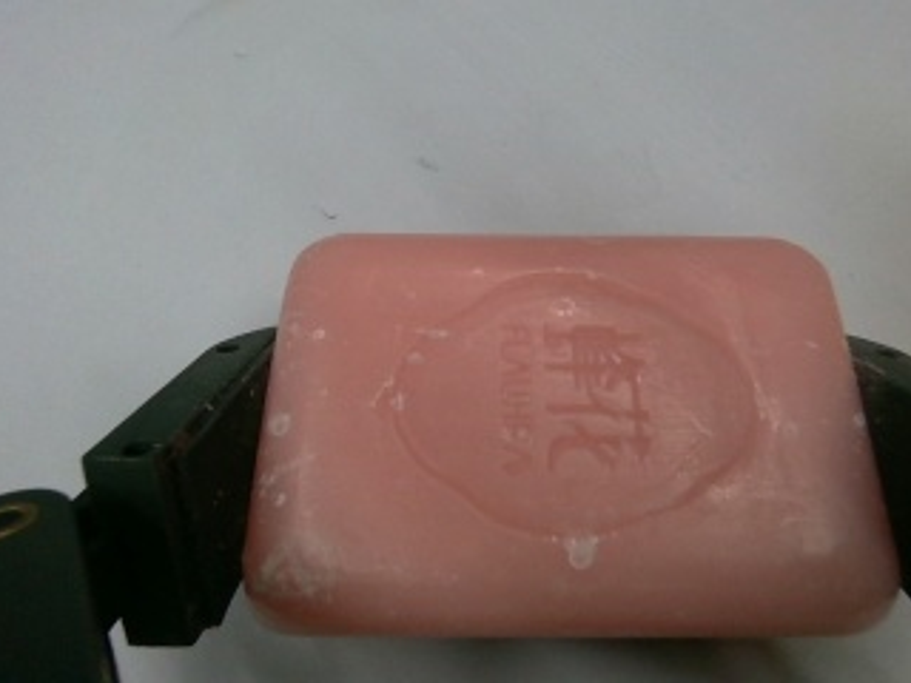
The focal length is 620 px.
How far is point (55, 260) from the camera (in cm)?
11.8
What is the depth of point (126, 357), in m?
0.11
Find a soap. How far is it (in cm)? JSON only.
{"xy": [562, 428], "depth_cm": 7.1}
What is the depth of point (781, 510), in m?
0.07
